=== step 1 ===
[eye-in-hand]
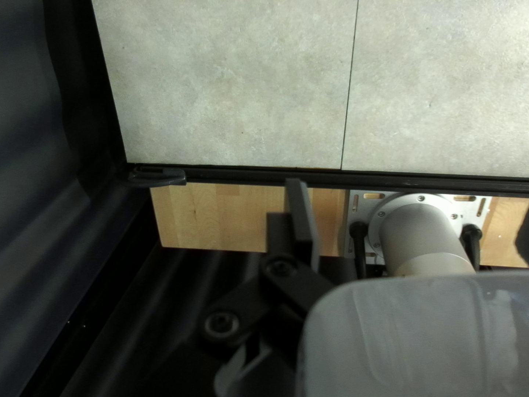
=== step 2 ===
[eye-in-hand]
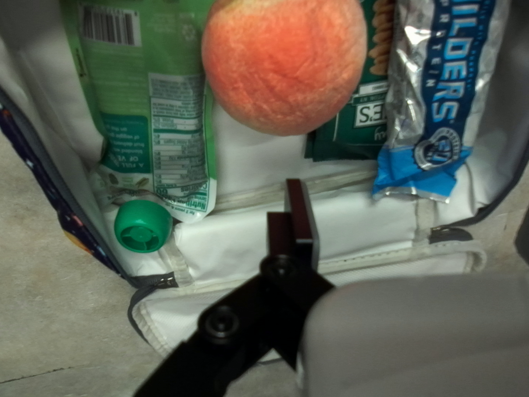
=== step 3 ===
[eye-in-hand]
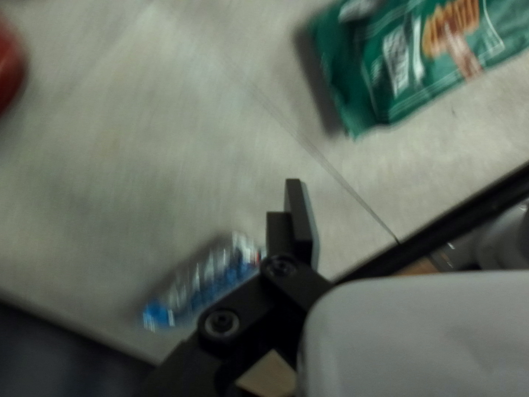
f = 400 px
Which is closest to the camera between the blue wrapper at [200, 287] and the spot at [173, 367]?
the spot at [173, 367]
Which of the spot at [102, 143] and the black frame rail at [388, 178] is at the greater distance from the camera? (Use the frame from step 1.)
the spot at [102, 143]
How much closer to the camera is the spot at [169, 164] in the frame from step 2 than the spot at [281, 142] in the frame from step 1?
30.3 cm
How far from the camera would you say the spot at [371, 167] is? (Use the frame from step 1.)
52.8 cm
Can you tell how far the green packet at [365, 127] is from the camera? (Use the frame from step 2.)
22.9 cm
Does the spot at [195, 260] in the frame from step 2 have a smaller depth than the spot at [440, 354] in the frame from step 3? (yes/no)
no
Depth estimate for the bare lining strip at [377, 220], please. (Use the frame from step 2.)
25.0 cm
